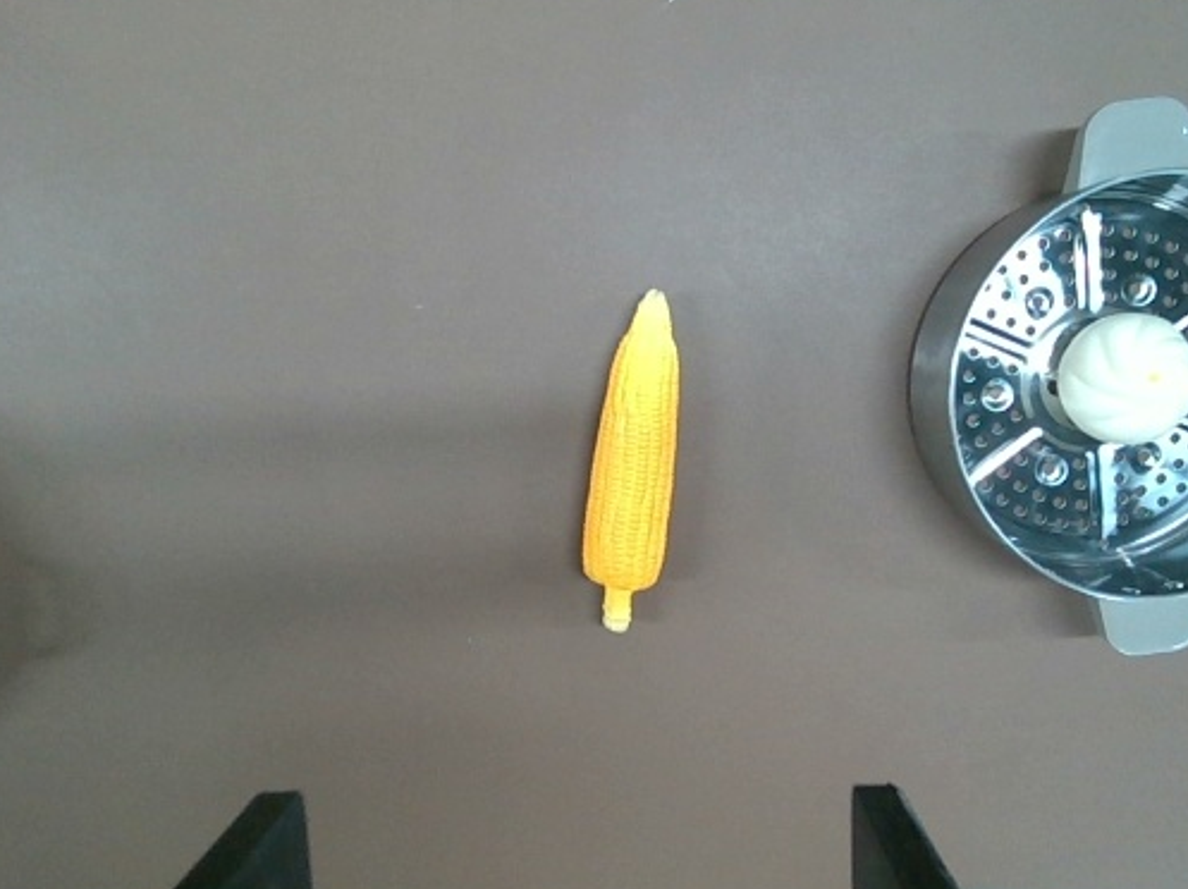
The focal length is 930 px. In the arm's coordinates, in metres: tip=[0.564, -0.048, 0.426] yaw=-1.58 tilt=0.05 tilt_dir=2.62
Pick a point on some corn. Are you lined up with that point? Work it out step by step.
Corn: at (625, 510)
Spot straight below the gripper: (633, 462)
Gap right in the picture: about -0.007 m
Gap up in the picture: about -0.029 m
Picture right, in the arm's axes = (cos(yaw), sin(yaw)) = (cos(-1.58), sin(-1.58)) = (-0.009, -1.000)
Picture up, in the arm's axes = (-sin(yaw), cos(yaw)) = (1.000, -0.009)
Move = gap right * picture right + gap up * picture up = -0.007 * (-0.009, -1.000) + (-0.029) * (1.000, -0.009) = (-0.029, 0.007) m
Target = tip + move = (0.564, -0.048) + (-0.029, 0.007) = (0.535, -0.041) m
Length of the move = sqrt((-0.029)^2 + 0.007^2) = 0.030 m
Lined up (within 0.02 m)? 0.030 >= 0.02, so no
